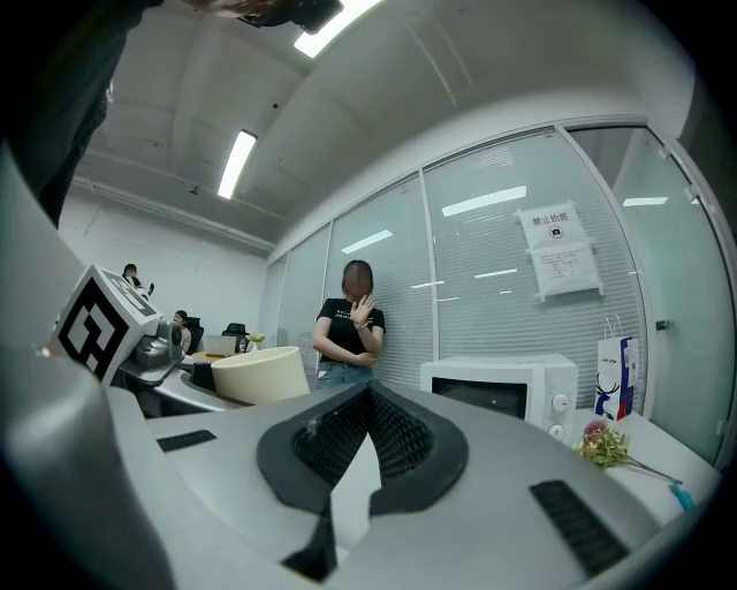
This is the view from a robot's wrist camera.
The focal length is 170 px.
please estimate depth for the spot at pixel [432, 193]
1: 2.55 metres
2: 0.68 metres
3: 1.06 metres
4: 1.64 metres
3
please estimate depth for the spot at pixel [326, 169]
1: 1.07 metres
2: 2.34 metres
2
please estimate depth for the spot at pixel [207, 288]
1: 2.48 metres
2: 5.26 metres
1
please estimate depth for the spot at pixel [223, 255]
1: 2.76 metres
2: 1.33 metres
1
please estimate depth for the spot at pixel [387, 148]
1: 0.61 metres
2: 2.37 metres
3: 0.96 metres
4: 1.50 metres
4
please estimate depth for the spot at pixel [354, 258]
1: 0.82 metres
2: 1.44 metres
2
Need depth of the spot at pixel [304, 349] from the camera.
1: 0.86 metres
2: 1.67 metres
2
